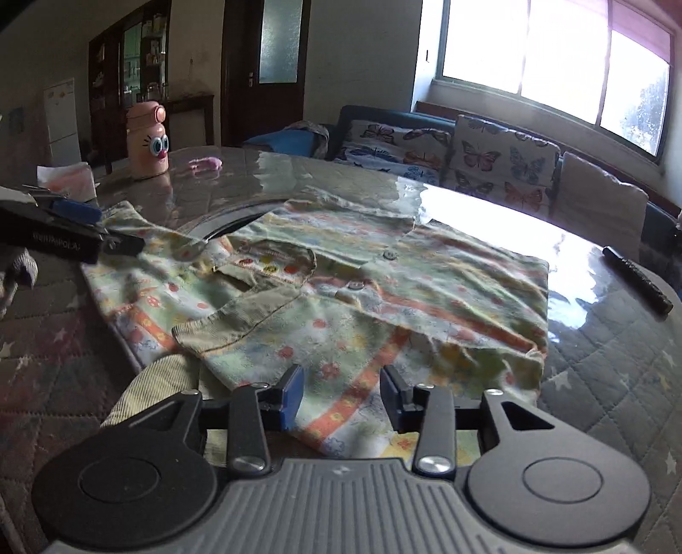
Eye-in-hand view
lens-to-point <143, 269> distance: 9.9 inches.
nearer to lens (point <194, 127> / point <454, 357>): Point <454, 357>.
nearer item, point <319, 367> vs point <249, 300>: Point <319, 367>.
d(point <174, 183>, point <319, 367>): 17.9 inches.
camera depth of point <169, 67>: 85.0 inches.
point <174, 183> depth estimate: 18.2 inches.
